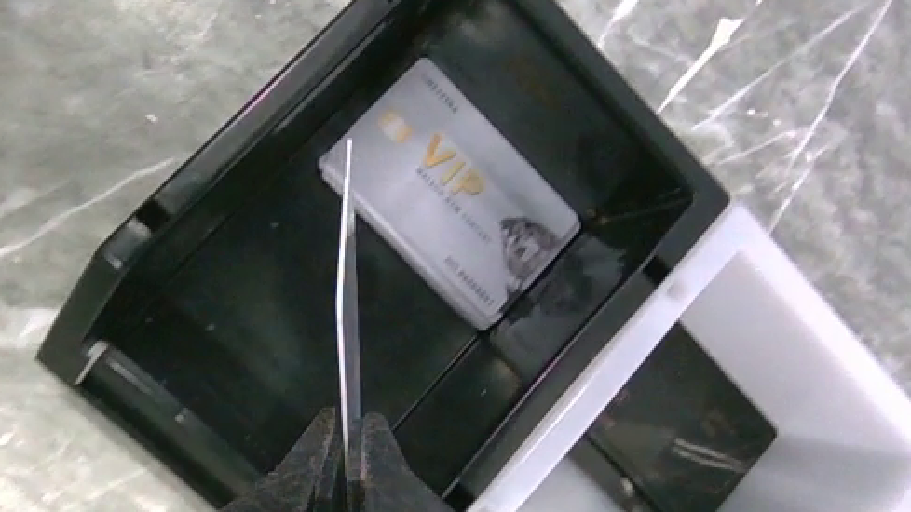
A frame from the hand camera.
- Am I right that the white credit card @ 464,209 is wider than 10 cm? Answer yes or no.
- No.
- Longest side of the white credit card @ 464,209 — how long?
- 8.8 cm.
